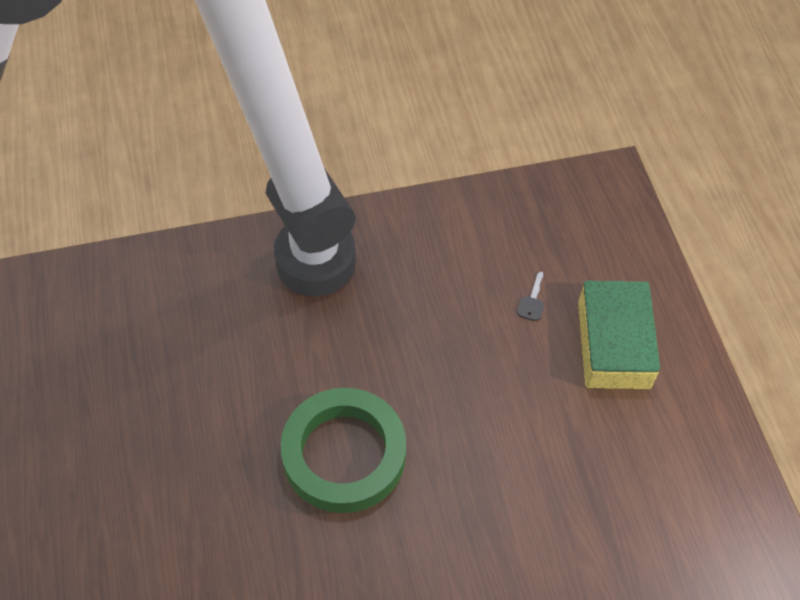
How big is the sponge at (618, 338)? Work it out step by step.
Real size ~ 10.4 cm
Edges: (614, 281), (623, 388)
Size in pixels = sqrt((623 - 614)**2 + (388 - 281)**2) = 107 px
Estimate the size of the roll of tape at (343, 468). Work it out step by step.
Real size ~ 11.4 cm
Edges: (343, 388), (343, 512)
Size in pixels = 512 - 388 = 124 px
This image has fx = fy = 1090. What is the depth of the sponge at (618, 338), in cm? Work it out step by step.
Distance = focal length * real size / size in pixels = 1090 * 10.4 / 107 = 105.9 cm
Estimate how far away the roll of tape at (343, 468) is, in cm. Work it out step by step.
Distance = focal length * real size / size in pixels = 1090 * 11.4 / 124 = 100.2 cm
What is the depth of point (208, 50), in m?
2.19
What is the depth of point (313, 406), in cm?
98.6
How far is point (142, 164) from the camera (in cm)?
203.9
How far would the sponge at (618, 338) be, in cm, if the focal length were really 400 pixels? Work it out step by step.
Distance = focal length * real size / size in pixels = 400 * 10.4 / 107 = 38.9 cm
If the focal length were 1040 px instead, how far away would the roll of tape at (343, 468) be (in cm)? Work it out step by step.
Distance = focal length * real size / size in pixels = 1040 * 11.4 / 124 = 95.6 cm
